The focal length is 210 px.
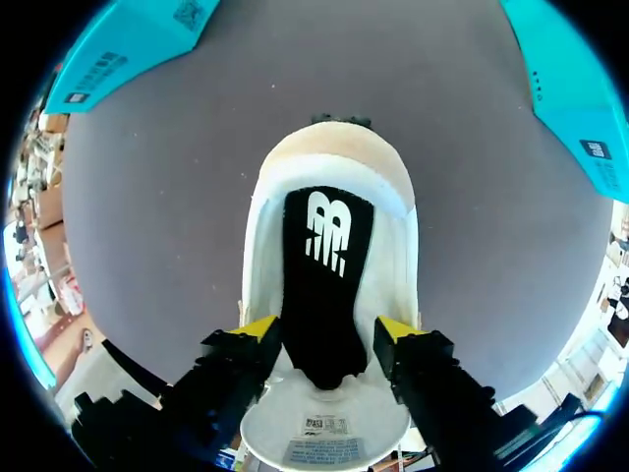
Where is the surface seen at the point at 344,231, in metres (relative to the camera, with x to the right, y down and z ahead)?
(0.010, -0.007, 0.133)

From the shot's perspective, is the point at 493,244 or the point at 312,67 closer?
the point at 312,67

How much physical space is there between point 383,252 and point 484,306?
198 millimetres

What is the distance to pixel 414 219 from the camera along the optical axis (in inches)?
3.09

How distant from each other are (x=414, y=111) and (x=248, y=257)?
6.66 inches

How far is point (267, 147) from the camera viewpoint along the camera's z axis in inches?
6.15

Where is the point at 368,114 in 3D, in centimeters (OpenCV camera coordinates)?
(3.2, -10.4, 14.4)

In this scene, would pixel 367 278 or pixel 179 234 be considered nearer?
pixel 367 278

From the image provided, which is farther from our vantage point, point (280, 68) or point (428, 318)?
point (428, 318)

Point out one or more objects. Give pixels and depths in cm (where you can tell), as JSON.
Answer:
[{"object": "black insole", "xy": [329, 285], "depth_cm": 14.3}, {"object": "shoe", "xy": [334, 158]}]

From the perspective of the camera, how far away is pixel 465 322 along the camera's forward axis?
206 mm

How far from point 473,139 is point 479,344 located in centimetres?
27.7

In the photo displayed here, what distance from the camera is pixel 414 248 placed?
0.088 m

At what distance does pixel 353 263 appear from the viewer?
14.0cm

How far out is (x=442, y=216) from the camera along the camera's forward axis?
0.551 ft

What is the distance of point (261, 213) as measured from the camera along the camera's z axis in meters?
0.082

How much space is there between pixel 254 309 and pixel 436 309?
0.628ft

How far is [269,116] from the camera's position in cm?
14.7
